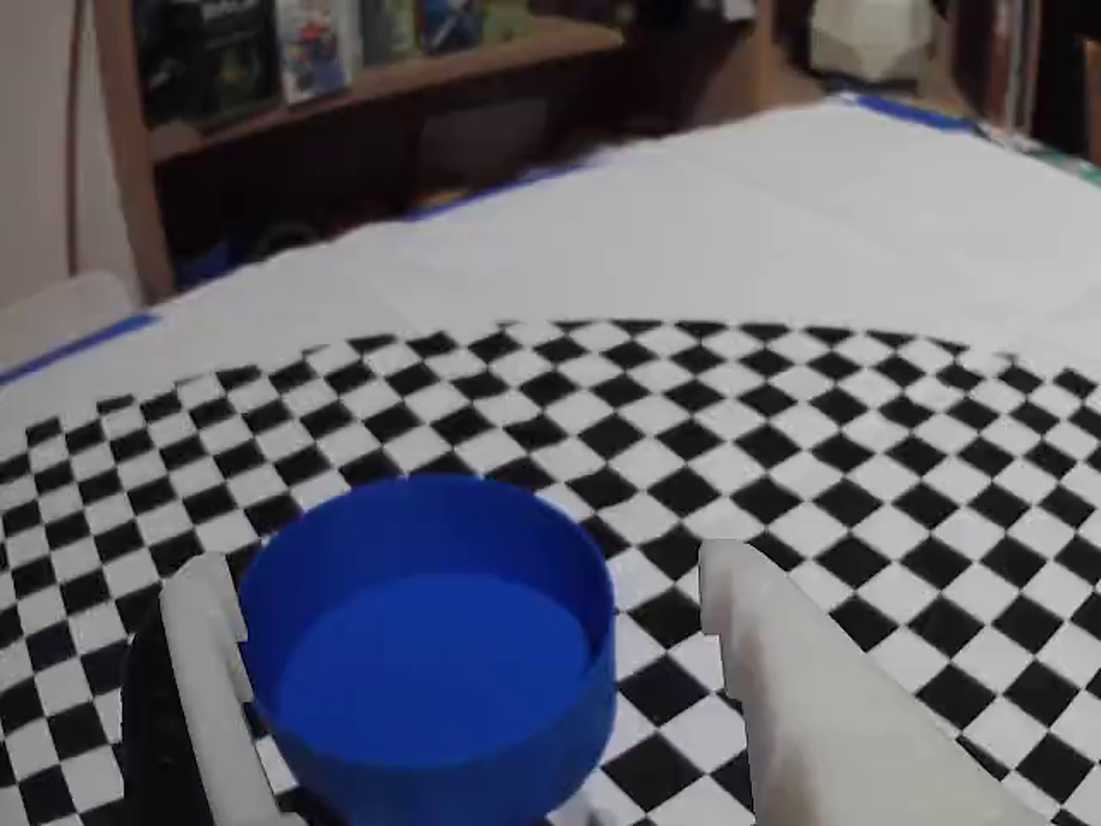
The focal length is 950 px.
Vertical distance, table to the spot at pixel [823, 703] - 13.9cm
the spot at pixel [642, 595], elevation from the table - 0.0cm
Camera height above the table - 20.9cm
